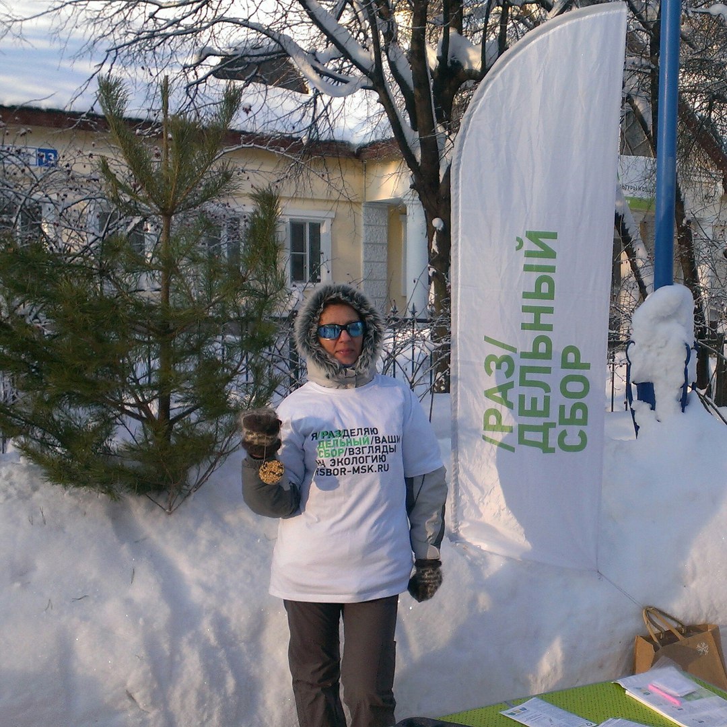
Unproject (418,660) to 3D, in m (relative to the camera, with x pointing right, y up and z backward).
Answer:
(0.23, -1.24, -3.27)

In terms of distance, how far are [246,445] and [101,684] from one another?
1166 millimetres

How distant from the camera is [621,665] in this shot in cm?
356

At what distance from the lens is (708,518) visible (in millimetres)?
3926

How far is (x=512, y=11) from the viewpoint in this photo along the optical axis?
7.82m

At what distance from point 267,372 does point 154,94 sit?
490cm

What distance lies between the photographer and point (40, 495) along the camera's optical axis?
3.29 meters

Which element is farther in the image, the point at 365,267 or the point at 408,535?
the point at 365,267

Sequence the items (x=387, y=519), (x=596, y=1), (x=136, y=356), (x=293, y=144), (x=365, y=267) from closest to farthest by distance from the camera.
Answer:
(x=387, y=519) < (x=136, y=356) < (x=596, y=1) < (x=293, y=144) < (x=365, y=267)

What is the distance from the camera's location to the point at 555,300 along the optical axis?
11.5ft

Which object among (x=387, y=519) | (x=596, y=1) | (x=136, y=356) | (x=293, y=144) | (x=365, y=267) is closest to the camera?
(x=387, y=519)

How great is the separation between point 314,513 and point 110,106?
1.83 meters

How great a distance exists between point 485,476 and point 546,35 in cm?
199

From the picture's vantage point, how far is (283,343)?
477cm

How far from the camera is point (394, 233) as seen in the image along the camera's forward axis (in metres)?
16.3

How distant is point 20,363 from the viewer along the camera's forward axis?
2.95m

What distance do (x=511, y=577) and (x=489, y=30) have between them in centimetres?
573

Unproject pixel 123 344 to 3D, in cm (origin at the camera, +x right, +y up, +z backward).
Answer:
(-92, 7, -300)

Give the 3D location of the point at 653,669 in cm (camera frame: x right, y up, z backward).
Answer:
(99, -105, -268)

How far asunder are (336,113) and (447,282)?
8.43 feet

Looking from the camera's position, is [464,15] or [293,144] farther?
[293,144]

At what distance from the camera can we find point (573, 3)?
6.47 meters
